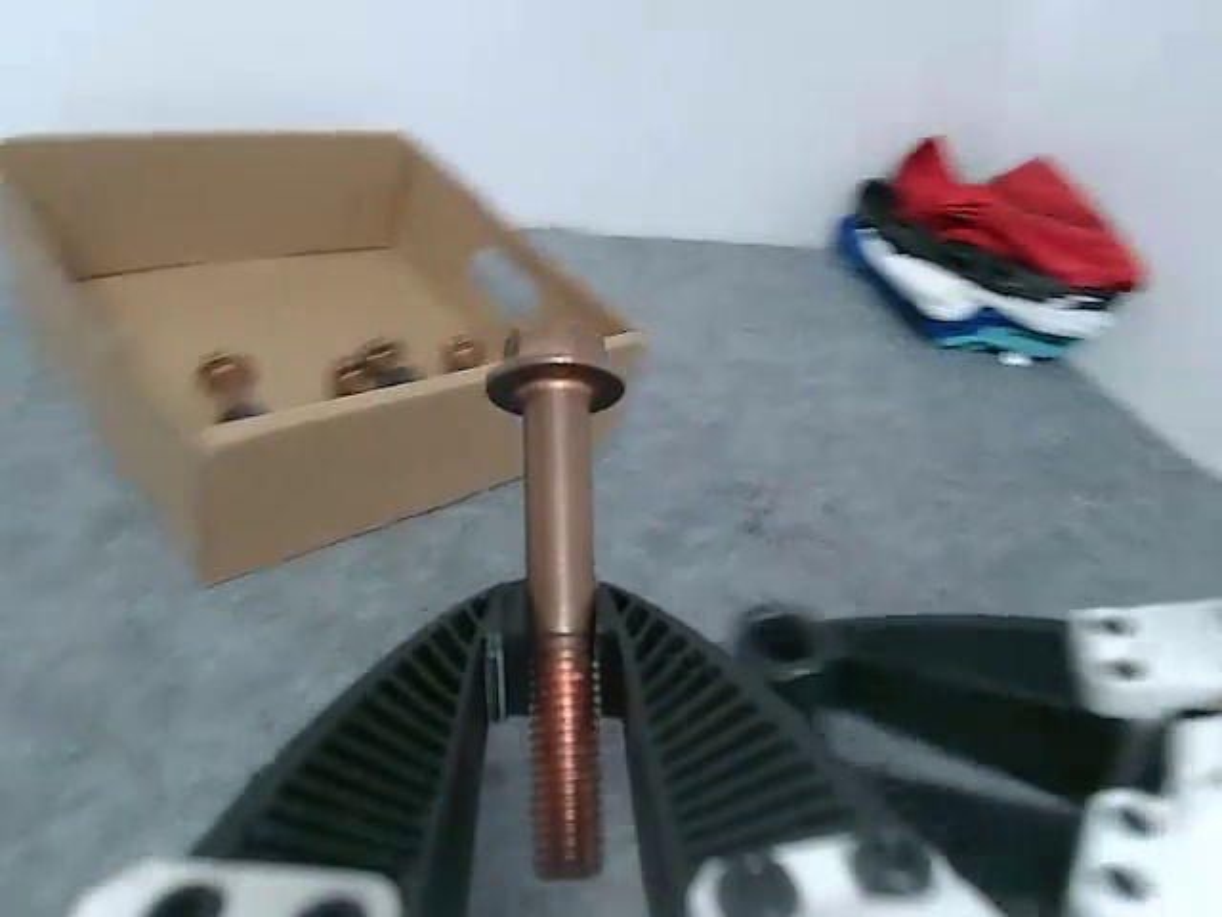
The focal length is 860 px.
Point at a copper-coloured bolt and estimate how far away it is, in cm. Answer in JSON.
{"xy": [226, 377], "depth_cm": 34.4}
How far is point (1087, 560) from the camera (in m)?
0.483
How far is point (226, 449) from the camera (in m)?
0.254
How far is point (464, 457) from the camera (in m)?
0.336
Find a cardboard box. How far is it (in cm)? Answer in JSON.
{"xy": [163, 249], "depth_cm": 39.7}
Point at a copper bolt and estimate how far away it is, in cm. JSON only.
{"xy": [558, 381], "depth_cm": 12.4}
